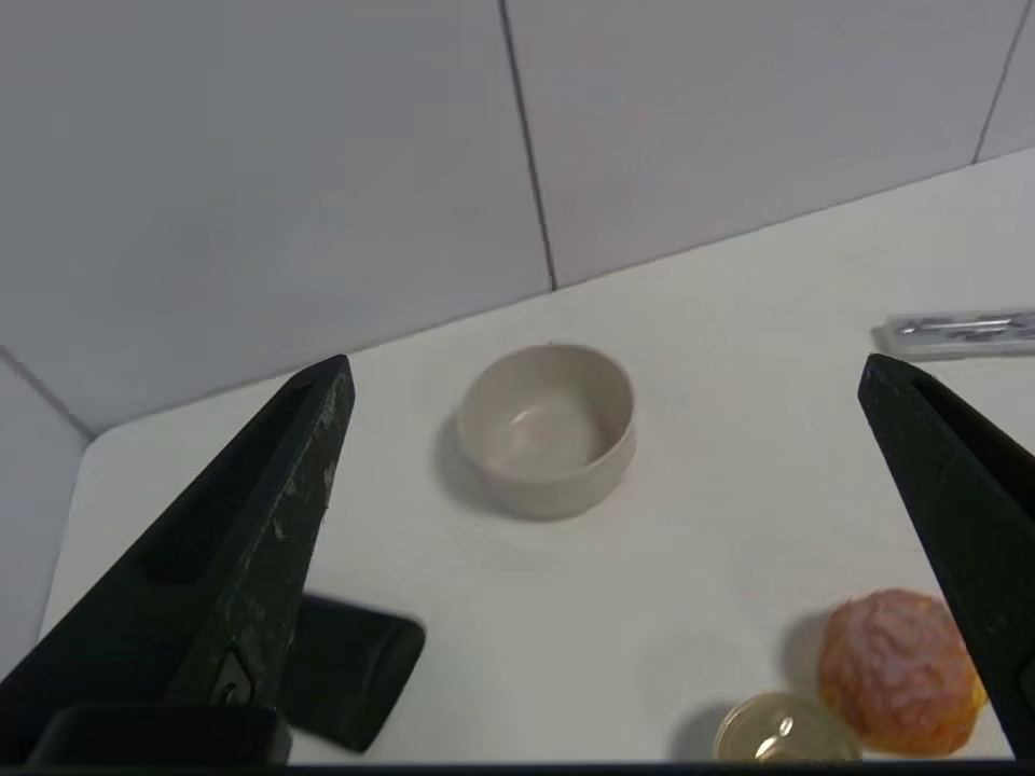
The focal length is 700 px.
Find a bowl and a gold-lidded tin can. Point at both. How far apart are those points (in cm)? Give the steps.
Bowl: pixel (544, 416), depth ≈ 49.2 cm
Gold-lidded tin can: pixel (780, 729), depth ≈ 31.2 cm
Difference in the image plane ≈ 17.0 cm
Depth difference = 49.2 − 31.2 = 18.0 cm
Total distance = √(difference in the image plane² + depth difference²) = √(17.0² + 18.0²) = 24.8 cm
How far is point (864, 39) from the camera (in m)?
0.504
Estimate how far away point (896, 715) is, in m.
0.300
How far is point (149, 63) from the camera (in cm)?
39.7
